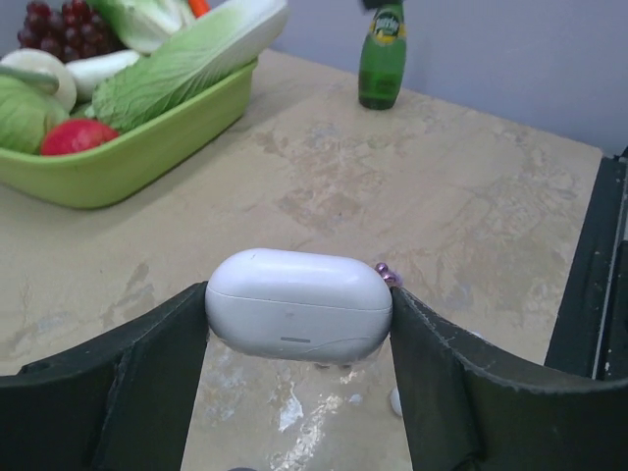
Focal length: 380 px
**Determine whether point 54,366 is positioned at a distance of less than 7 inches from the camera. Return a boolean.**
true

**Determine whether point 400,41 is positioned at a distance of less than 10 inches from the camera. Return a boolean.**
false

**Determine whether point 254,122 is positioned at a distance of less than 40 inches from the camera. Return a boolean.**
true

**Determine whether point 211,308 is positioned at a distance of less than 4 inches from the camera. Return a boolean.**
false

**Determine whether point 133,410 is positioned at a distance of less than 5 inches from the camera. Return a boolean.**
true

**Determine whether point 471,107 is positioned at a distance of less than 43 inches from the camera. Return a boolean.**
true

